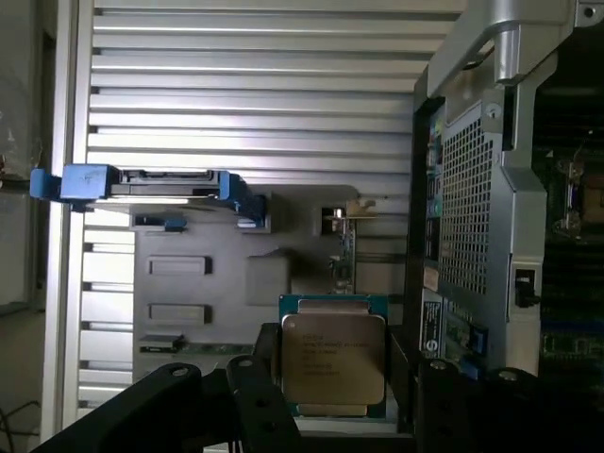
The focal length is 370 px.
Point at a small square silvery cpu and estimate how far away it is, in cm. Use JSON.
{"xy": [334, 334], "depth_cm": 13.5}
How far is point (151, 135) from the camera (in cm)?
37.4
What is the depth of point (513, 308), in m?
0.189
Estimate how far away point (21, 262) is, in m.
1.109
